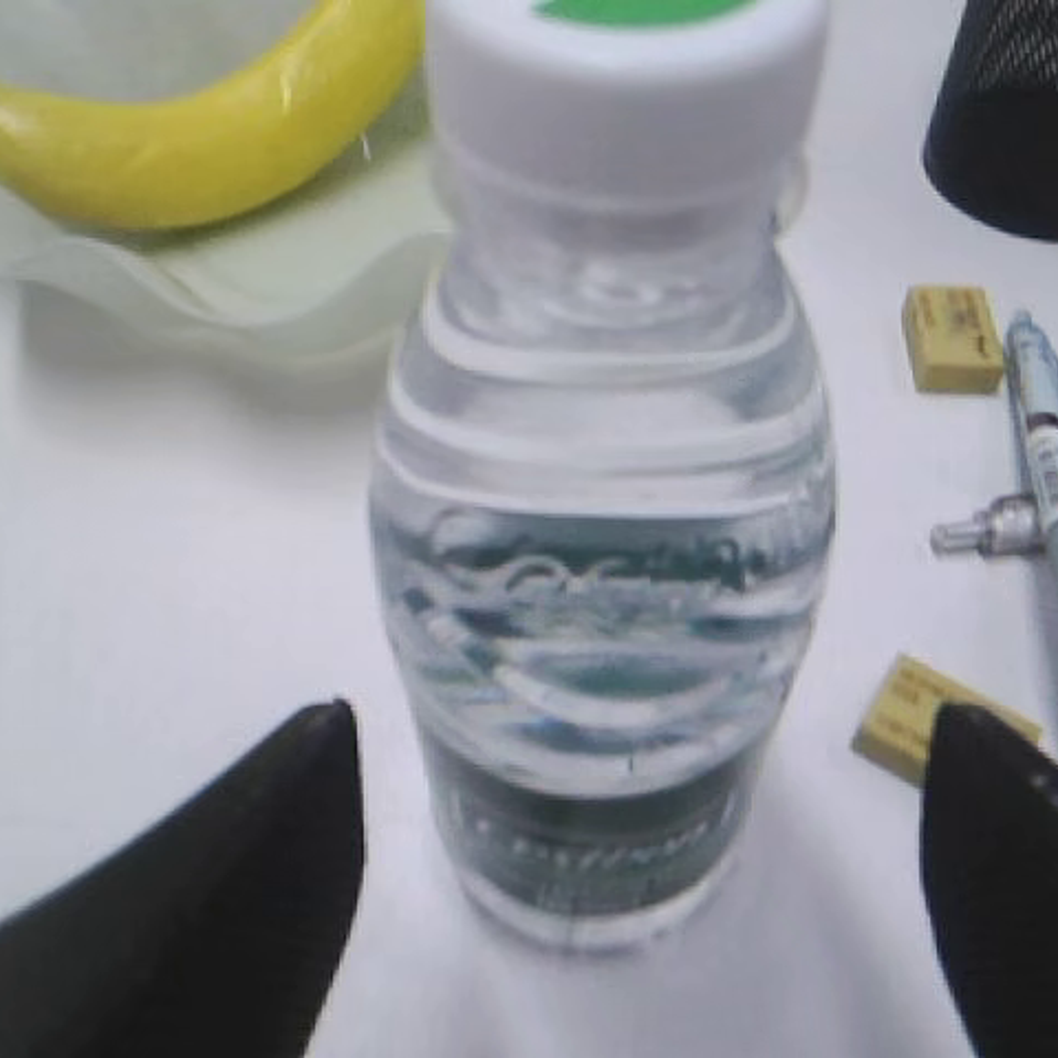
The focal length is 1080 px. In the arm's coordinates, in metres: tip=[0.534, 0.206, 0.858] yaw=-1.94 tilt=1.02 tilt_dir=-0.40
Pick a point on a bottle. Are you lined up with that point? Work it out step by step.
Bottle: at (602, 494)
Where the gripper would land if lowered straight down: (598, 1010)
Offset right in the image ~ -0.007 m
Offset up in the image ~ 0.020 m
Image right, in the arm's axes = (cos(yaw), sin(yaw)) = (cos(-1.94), sin(-1.94)) = (-0.361, -0.933)
Image up, in the arm's axes = (-sin(yaw), cos(yaw)) = (0.933, -0.361)
Move = offset right * image right + offset up * image up = -0.007 * (-0.361, -0.933) + 0.020 * (0.933, -0.361) = (0.021, -0.001) m
Target = tip + move = (0.534, 0.206) + (0.021, -0.001) = (0.555, 0.205) m
Distance to move = sqrt(0.021**2 + (-0.001)**2) = 0.021 m
Lined up (within 0.02 m)? 0.021 >= 0.02, so no
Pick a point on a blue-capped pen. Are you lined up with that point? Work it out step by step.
Blue-capped pen: at (1048, 435)
Where the gripper would land if lowered straight down: (598, 1010)
Offset right in the image ~ 0.105 m
Offset up in the image ~ 0.127 m
Image right, in the arm's axes = (cos(yaw), sin(yaw)) = (cos(-1.94), sin(-1.94)) = (-0.361, -0.933)
Image up, in the arm's axes = (-sin(yaw), cos(yaw)) = (0.933, -0.361)
Move = offset right * image right + offset up * image up = 0.105 * (-0.361, -0.933) + 0.127 * (0.933, -0.361) = (0.081, -0.144) m
Target = tip + move = (0.534, 0.206) + (0.081, -0.144) = (0.615, 0.062) m
Distance to move = sqrt(0.081**2 + (-0.144)**2) = 0.165 m
Lined up (within 0.02 m)? 0.165 >= 0.02, so no
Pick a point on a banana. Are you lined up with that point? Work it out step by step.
Banana: at (206, 155)
Where the gripper would land if lowered straight down: (598, 1010)
Offset right in the image ~ -0.115 m
Offset up in the image ~ 0.215 m
Image right, in the arm's axes = (cos(yaw), sin(yaw)) = (cos(-1.94), sin(-1.94)) = (-0.361, -0.933)
Image up, in the arm's axes = (-sin(yaw), cos(yaw)) = (0.933, -0.361)
Move = offset right * image right + offset up * image up = -0.115 * (-0.361, -0.933) + 0.215 * (0.933, -0.361) = (0.242, 0.030) m
Target = tip + move = (0.534, 0.206) + (0.242, 0.030) = (0.776, 0.236) m
Distance to move = sqrt(0.242**2 + 0.030**2) = 0.244 m
Lined up (within 0.02 m)? 0.244 >= 0.02, so no
